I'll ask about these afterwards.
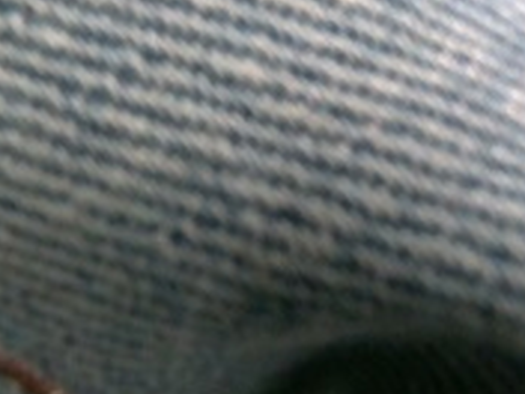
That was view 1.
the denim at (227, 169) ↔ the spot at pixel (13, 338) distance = 0.028m
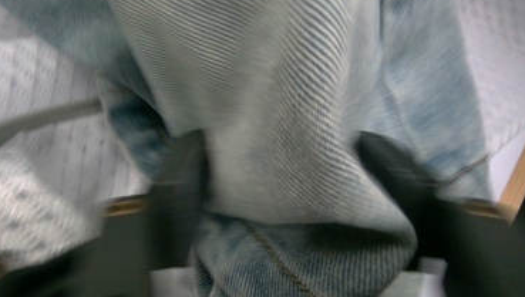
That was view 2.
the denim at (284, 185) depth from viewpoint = 0.082m
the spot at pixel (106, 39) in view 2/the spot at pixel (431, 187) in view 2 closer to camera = the spot at pixel (431, 187) in view 2
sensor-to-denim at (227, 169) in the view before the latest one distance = 0.050m
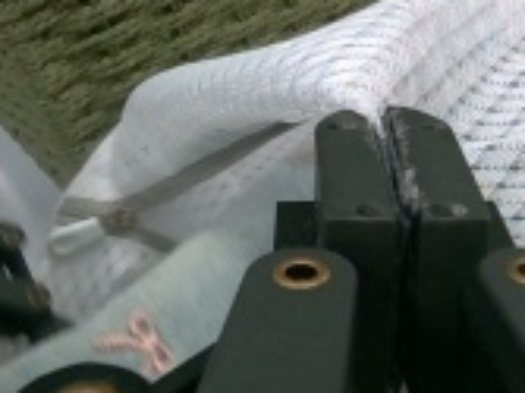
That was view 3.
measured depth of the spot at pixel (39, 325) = 0.221m
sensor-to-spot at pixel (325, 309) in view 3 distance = 0.069m
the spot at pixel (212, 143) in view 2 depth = 0.093m
